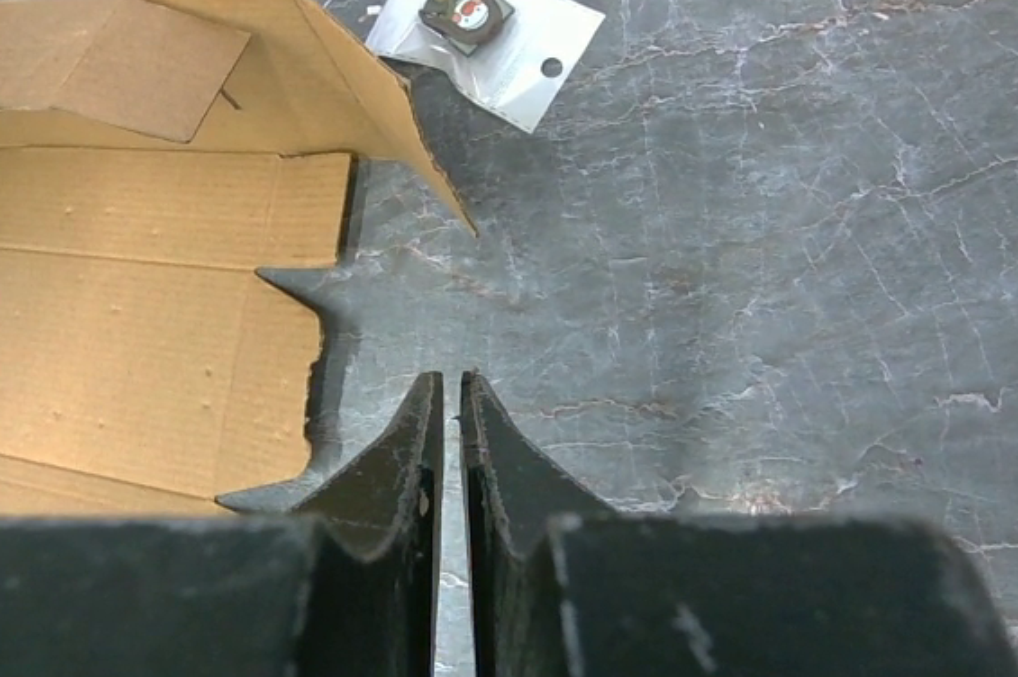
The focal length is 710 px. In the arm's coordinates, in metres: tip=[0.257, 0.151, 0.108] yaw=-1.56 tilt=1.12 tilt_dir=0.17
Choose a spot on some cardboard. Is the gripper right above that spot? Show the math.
Cardboard: at (112, 152)
Going straight down, the gripper lands at: (538, 414)
Offset right in the picture: about -0.187 m
Offset up in the picture: about 0.121 m
Picture right, in the arm's axes = (cos(yaw), sin(yaw)) = (cos(-1.56), sin(-1.56)) = (0.011, -1.000)
Picture up, in the arm's axes = (-sin(yaw), cos(yaw)) = (1.000, 0.011)
Move = offset right * picture right + offset up * picture up = -0.187 * (0.011, -1.000) + 0.121 * (1.000, 0.011) = (0.119, 0.188) m
New position = tip + move = (0.257, 0.151) + (0.119, 0.188) = (0.376, 0.339) m
Length of the move = sqrt(0.119^2 + 0.188^2) = 0.222 m
Lined up (within 0.02 m)? 0.222 >= 0.02, so no
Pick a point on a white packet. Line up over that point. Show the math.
White packet: at (548, 29)
Going straight down, the gripper lands at: (538, 414)
Offset right in the picture: about 0.011 m
Offset up in the picture: about 0.140 m
Picture right, in the arm's axes = (cos(yaw), sin(yaw)) = (cos(-1.56), sin(-1.56)) = (0.011, -1.000)
Picture up, in the arm's axes = (-sin(yaw), cos(yaw)) = (1.000, 0.011)
Move = offset right * picture right + offset up * picture up = 0.011 * (0.011, -1.000) + 0.140 * (1.000, 0.011) = (0.140, -0.009) m
New position = tip + move = (0.257, 0.151) + (0.140, -0.009) = (0.397, 0.142) m
Length of the move = sqrt(0.140^2 + (-0.009)^2) = 0.140 m
Lined up to begin with (within 0.02 m)? 0.140 >= 0.02, so no
